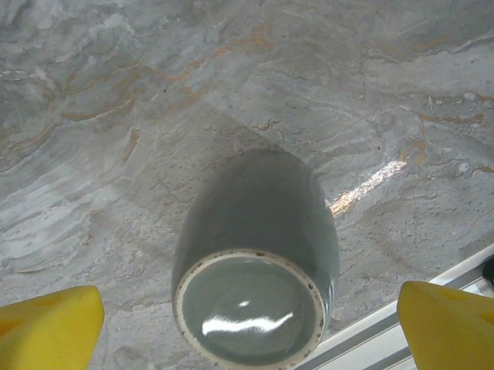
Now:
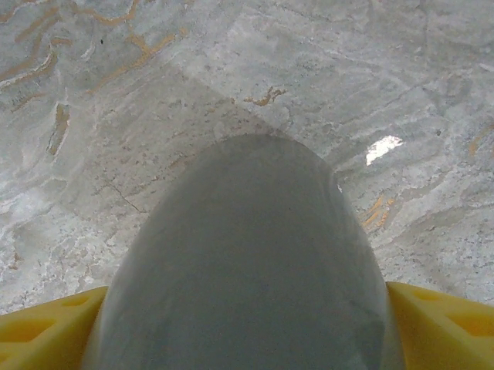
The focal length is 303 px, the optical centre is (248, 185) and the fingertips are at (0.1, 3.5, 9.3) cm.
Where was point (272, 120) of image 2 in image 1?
[271, 139]
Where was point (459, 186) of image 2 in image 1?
[396, 184]
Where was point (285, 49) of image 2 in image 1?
[278, 96]
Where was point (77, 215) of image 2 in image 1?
[136, 204]
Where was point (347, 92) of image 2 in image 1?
[318, 122]
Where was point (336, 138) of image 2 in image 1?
[313, 151]
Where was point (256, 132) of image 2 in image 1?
[260, 147]
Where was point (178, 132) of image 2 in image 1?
[209, 147]
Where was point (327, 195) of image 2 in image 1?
[307, 188]
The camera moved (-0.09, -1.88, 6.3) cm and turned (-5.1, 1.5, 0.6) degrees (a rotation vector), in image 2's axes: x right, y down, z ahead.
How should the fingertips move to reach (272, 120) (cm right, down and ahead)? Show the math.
In image 1: (271, 139)
Lens distortion: small
With the camera's turn undone = (271, 139) rotated by (5.1, -1.5, -0.6) degrees = (263, 111)
Disparity in x = 263 − 272 = -9 px, too small to triangulate
Depth by eye ≈ 12.0 cm
Right of the camera = (x − centre x) × depth / focal length = (272 − 248) × 12.0 / 303 = 1.0 cm
Down from the camera = (y − centre y) × depth / focal length = (120 − 185) × 12.0 / 303 = -2.6 cm
From the fingertips = (right, down, depth) − fingertips = (1.0, -2.6, 12.0) − (0.1, 3.5, 9.3) = (0.9, -6.1, 2.7) cm
Between the fingers? no
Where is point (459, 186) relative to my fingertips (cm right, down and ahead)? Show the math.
In image 1: (396, 184)
Lens distortion: small
With the camera's turn undone = (396, 184) rotated by (5.1, -1.5, -0.6) degrees = (387, 156)
Disparity in x = 387 − 459 = -72 px
Pixels from centre = 387 − 248 = 139 px
Depth = (focal length × move right − pixels from centre × move ahead) / disparity = (303 × (-0.09) − 139 × 6.3) / (-72) = (-27.27 − 875.7) / (-72) = -902.97 / (-72) = 12.5 cm
Right of the camera ≈ 8.9 cm
Down from the camera ≈ 0.1 cm
From the fingertips = (right, down, depth) − fingertips = (8.9, 0.1, 12.5) − (0.1, 3.5, 9.3) = (8.8, -3.4, 3.2) cm
Between the fingers? no
